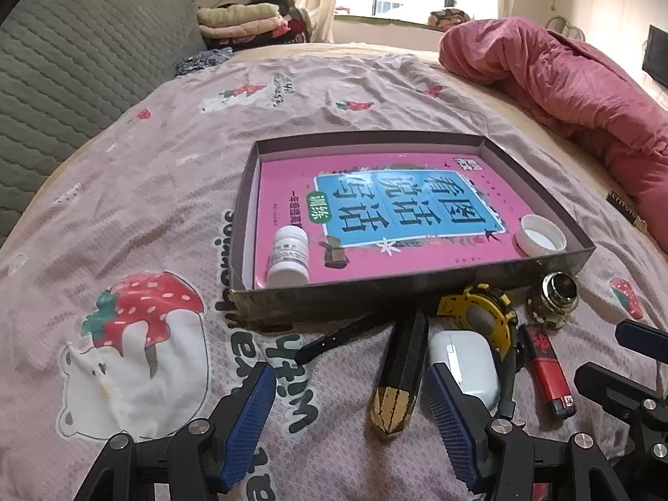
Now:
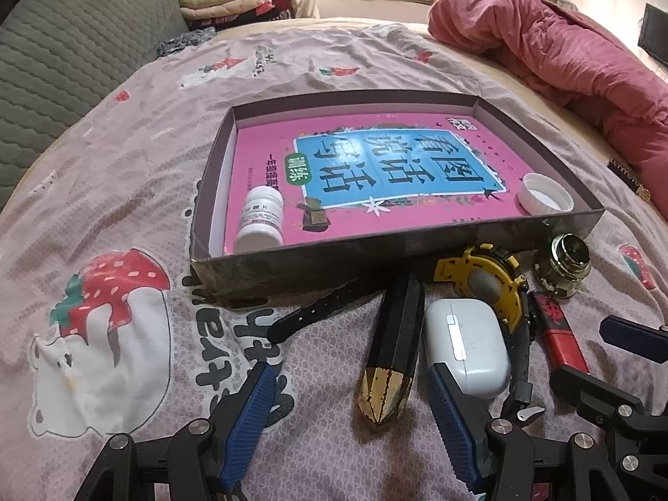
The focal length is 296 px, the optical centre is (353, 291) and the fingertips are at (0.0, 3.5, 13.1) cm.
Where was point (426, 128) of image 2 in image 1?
[435, 168]
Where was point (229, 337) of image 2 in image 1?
[260, 357]
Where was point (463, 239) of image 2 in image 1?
[464, 279]
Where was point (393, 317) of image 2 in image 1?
[402, 344]
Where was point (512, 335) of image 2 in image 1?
[502, 363]
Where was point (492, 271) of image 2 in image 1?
[487, 307]
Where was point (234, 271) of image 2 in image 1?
[268, 301]
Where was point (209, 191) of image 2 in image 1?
[241, 226]
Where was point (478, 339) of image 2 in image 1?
[472, 365]
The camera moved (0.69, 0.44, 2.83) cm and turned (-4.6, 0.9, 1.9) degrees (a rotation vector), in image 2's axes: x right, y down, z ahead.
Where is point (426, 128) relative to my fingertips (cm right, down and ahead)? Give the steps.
Same point in image 1: (435, 168)
Lens distortion: too large to triangulate
Depth ≈ 27.7 cm
Right of the camera ≈ 7.8 cm
Down from the camera ≈ -17.6 cm
Offset = (right, down, depth) - fingertips = (7.8, -17.6, 27.7) - (0.0, 3.5, 13.1) = (7.8, -21.1, 14.6) cm
Between the fingers? no
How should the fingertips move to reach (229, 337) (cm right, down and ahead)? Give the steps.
Same point in image 1: (260, 357)
Lens distortion: too large to triangulate
Depth ≈ 14.1 cm
Right of the camera ≈ -6.4 cm
Down from the camera ≈ 2.4 cm
Offset = (right, down, depth) - fingertips = (-6.4, 2.4, 14.1) - (0.0, 3.5, 13.1) = (-6.4, -1.1, 1.0) cm
Between the fingers? no
